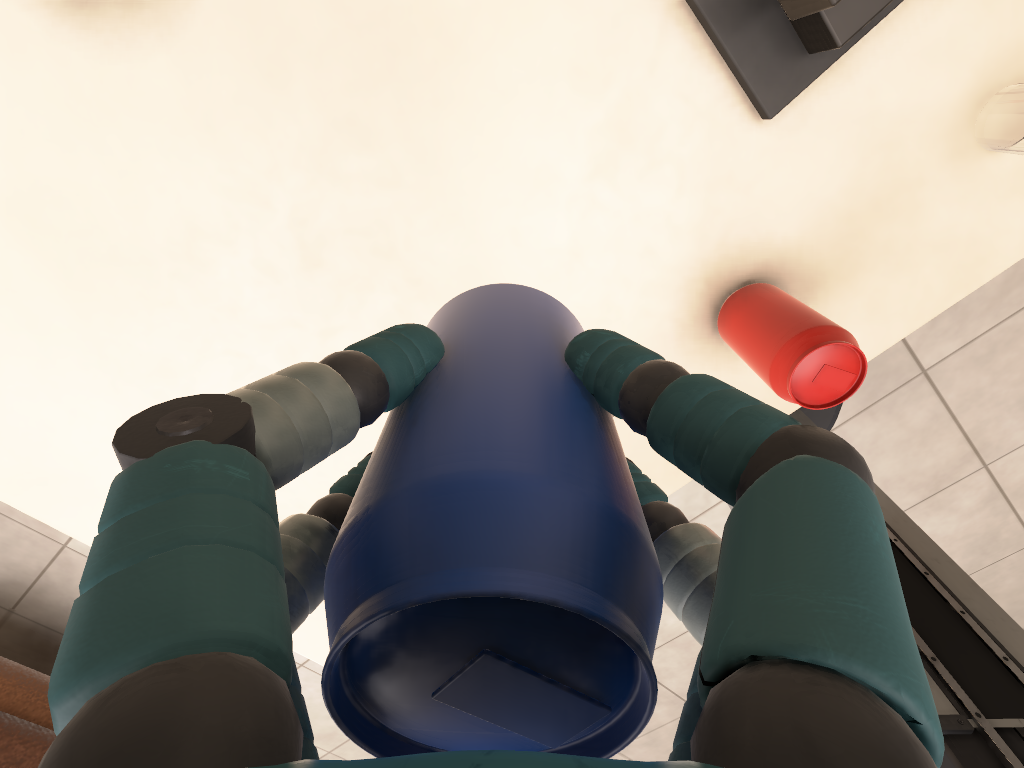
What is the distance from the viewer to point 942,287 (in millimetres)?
411

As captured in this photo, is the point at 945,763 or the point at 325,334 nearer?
the point at 325,334

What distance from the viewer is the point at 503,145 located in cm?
35.6

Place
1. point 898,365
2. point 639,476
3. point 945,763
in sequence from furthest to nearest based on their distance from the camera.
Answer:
point 898,365, point 945,763, point 639,476

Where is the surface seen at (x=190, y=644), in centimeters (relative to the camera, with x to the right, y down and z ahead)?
(-2.8, 2.3, 4.3)

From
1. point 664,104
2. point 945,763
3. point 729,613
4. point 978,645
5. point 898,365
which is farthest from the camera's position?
point 898,365

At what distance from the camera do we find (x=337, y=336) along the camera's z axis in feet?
1.39

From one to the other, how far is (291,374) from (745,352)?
34.8 centimetres

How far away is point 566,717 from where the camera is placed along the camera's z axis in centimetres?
7.6

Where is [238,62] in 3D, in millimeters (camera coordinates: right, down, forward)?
(-183, -215, 331)

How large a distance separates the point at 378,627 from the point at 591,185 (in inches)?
14.22

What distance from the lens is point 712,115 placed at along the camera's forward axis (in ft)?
1.15

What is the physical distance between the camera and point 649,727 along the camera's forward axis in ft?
7.04

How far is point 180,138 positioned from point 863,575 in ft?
1.47

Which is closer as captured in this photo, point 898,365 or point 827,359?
point 827,359

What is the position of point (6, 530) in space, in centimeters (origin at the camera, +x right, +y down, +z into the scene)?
(-159.2, 46.1, 155.8)

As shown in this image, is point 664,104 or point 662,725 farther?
point 662,725

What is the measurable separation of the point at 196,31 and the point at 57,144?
13.5cm

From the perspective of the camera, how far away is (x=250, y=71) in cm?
33.3

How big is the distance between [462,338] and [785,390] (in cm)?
28.1

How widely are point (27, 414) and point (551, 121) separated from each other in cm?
53.2

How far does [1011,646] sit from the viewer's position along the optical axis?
1.908ft

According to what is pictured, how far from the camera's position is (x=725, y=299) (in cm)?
41.4
